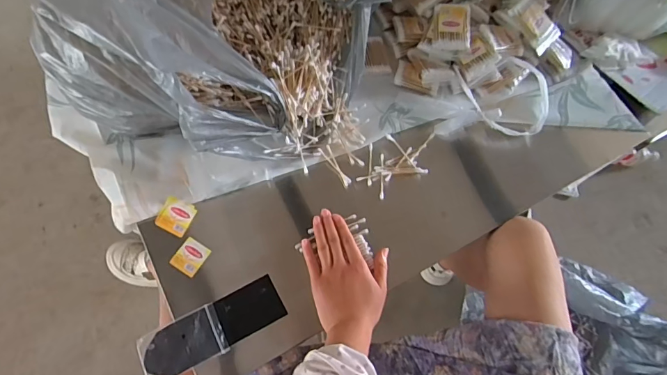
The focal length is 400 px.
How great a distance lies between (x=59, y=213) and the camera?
1.091m

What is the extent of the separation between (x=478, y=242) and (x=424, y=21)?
15.28 inches

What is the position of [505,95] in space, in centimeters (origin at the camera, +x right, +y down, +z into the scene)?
(29.7, -15.9, 68.9)

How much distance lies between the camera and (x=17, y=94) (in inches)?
48.82

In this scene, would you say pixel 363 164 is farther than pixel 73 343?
No

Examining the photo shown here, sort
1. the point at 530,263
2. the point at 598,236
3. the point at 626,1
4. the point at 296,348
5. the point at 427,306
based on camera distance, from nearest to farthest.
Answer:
the point at 530,263 < the point at 296,348 < the point at 626,1 < the point at 427,306 < the point at 598,236

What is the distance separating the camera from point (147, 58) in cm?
44.2

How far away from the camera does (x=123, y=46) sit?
45.4cm

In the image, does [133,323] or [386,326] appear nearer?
[133,323]

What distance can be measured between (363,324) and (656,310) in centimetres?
109.6

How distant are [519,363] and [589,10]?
63.5cm

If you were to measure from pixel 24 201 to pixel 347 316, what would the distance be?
1.077 metres

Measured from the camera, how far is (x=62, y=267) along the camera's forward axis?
1028 mm

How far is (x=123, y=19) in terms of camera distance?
0.460 m

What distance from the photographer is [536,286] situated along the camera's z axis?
0.533m

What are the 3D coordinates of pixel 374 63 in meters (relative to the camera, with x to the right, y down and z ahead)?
(0.071, -0.216, 0.694)

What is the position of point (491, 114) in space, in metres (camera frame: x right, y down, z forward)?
(0.251, -0.115, 0.634)

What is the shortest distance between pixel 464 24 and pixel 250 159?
1.348 feet

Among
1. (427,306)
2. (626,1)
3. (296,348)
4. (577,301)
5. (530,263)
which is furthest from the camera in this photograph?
(427,306)

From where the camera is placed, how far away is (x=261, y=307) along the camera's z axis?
1.775 feet

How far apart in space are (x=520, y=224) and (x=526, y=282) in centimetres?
8.3

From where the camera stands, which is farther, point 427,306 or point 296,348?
point 427,306

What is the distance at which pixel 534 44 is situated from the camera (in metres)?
0.663
